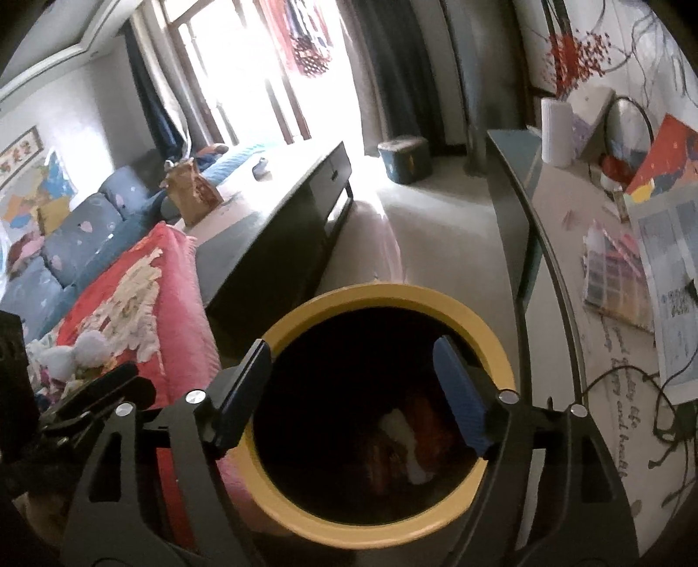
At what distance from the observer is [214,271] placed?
0.628 m

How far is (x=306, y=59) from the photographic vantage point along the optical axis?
6.775 ft

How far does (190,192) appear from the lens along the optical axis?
0.915 m

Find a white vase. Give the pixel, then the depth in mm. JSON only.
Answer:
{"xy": [556, 131], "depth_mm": 487}

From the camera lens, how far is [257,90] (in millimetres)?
1941

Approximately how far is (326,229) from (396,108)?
1047mm

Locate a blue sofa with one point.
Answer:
(74, 236)

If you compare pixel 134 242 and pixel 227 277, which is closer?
pixel 227 277

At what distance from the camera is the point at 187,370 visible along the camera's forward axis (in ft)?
0.760

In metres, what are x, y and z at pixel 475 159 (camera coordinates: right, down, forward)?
(0.778, -0.725, 1.412)

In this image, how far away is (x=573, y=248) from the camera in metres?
0.342

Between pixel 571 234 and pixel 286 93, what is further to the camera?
pixel 286 93

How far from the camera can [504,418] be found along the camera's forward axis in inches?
2.48

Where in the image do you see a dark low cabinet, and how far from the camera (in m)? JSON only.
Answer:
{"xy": [279, 227], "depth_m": 0.816}

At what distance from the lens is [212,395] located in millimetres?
74

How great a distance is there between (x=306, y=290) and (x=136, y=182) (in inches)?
104.23

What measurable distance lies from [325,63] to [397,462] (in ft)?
9.919

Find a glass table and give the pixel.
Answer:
(597, 363)

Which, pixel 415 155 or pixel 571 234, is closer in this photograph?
pixel 571 234

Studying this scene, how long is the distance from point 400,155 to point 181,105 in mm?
2280

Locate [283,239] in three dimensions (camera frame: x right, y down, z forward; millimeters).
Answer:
(-211, -121, 842)
